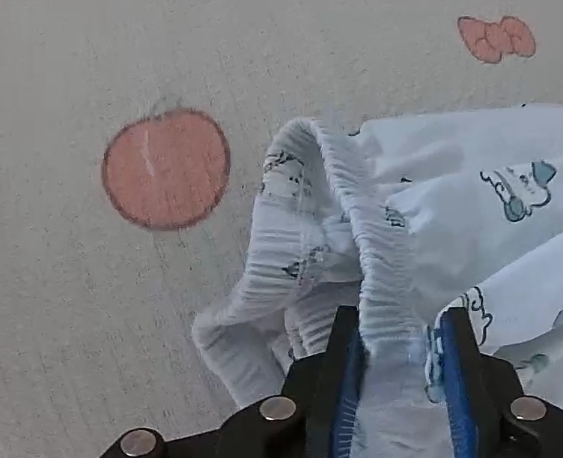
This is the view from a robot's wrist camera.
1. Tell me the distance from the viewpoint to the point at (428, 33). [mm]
The camera sees the point at (428, 33) at a depth of 215 mm.
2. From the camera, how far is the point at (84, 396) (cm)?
The point at (84, 396) appears at a camera distance of 15.3 cm.
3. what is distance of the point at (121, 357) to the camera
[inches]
In this image, the depth of the point at (121, 357) is roughly 6.2 in.
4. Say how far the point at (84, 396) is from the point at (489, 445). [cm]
Measured point to point, the point at (84, 396) and the point at (489, 445) are 14.1 cm apart.
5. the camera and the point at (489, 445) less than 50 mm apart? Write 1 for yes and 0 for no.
0
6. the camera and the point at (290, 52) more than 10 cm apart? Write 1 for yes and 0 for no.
1
